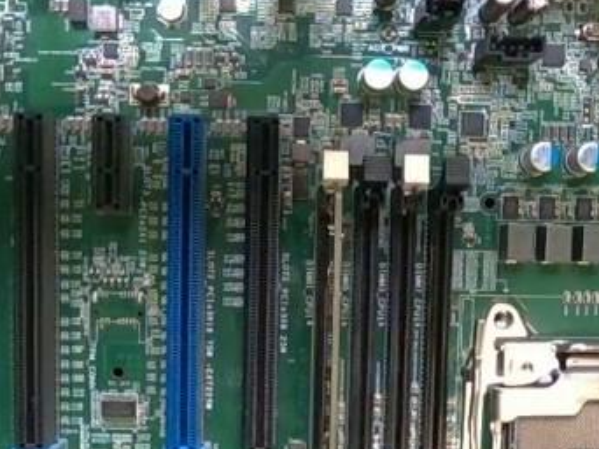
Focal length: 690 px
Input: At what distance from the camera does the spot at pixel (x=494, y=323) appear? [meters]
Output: I'd say 0.195m.
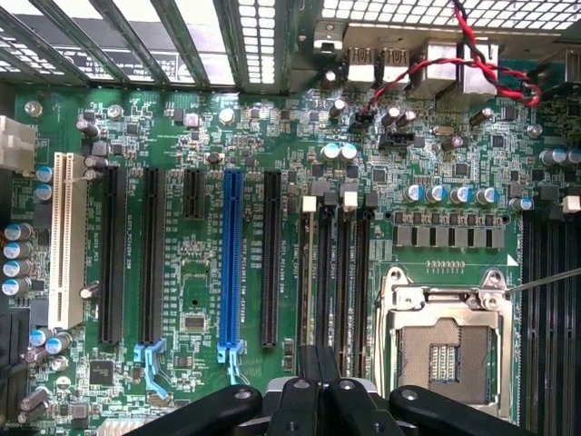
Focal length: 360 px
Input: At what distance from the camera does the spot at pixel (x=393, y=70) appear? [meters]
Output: I'd say 0.182m.
